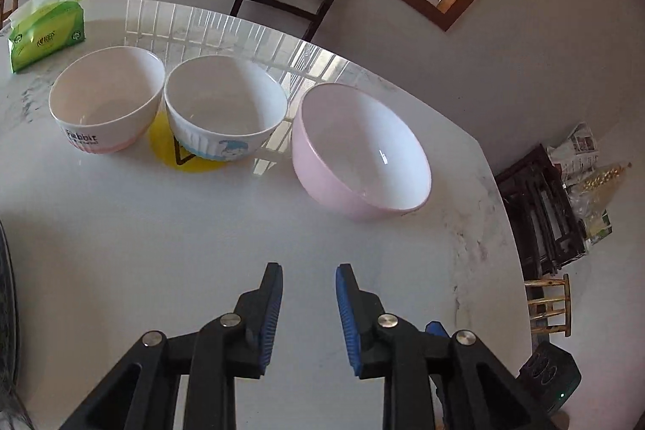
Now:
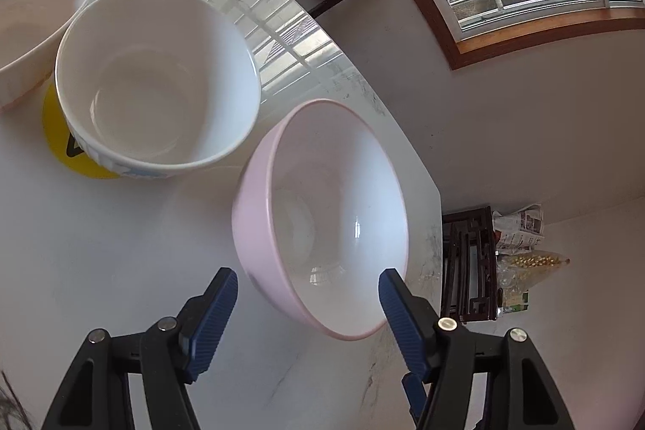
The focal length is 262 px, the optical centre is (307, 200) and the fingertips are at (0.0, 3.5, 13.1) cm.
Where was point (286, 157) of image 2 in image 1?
[313, 124]
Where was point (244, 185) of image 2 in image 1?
[294, 149]
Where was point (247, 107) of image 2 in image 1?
[280, 102]
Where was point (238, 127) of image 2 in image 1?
[278, 113]
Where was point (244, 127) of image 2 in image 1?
[284, 112]
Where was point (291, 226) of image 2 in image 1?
[339, 169]
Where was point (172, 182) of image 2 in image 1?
[252, 165]
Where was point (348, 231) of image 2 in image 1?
[379, 160]
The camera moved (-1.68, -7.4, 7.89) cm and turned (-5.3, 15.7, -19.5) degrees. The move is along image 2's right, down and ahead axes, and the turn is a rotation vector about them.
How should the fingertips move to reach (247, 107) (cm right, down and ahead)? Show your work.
Same point in image 1: (280, 102)
Lens distortion: small
Corrected for the turn = (280, 102) rotated by (5.3, -15.7, 19.5) degrees = (245, 51)
Parallax in y = 51 − 107 = -56 px
Pixels from centre = 51 − 200 = -149 px
Depth = (focal length × move down − pixels from centre × move ahead) / parallax = (262 × (-7.4) − (-149) × 7.89) / (-56) = (-1938.8 − (-1175.61)) / (-56) = -763.19 / (-56) = 13.6 cm
Right of the camera ≈ -3.3 cm
Down from the camera ≈ -5.2 cm
Offset = (right, down, depth) − fingertips = (-3.3, -5.2, 13.6) − (0.0, 3.5, 13.1) = (-3.3, -8.7, 0.5) cm
Between the fingers? no
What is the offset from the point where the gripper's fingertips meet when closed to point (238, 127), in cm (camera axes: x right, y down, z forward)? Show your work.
Same point in image 1: (278, 113)
Lens distortion: small
Corrected for the turn = (278, 113) rotated by (5.3, -15.7, 19.5) degrees = (239, 62)
Parallax in y = 62 − 127 = -65 px
Pixels from centre = 62 − 200 = -138 px
Depth = (focal length × move down − pixels from centre × move ahead) / parallax = (262 × (-7.4) − (-138) × 7.89) / (-65) = (-1938.8 − (-1088.82)) / (-65) = -849.98 / (-65) = 13.1 cm
Right of the camera ≈ -3.7 cm
Down from the camera ≈ -3.9 cm
Offset = (right, down, depth) − fingertips = (-3.7, -3.9, 13.1) − (0.0, 3.5, 13.1) = (-3.7, -7.4, 0.0) cm
Between the fingers? no
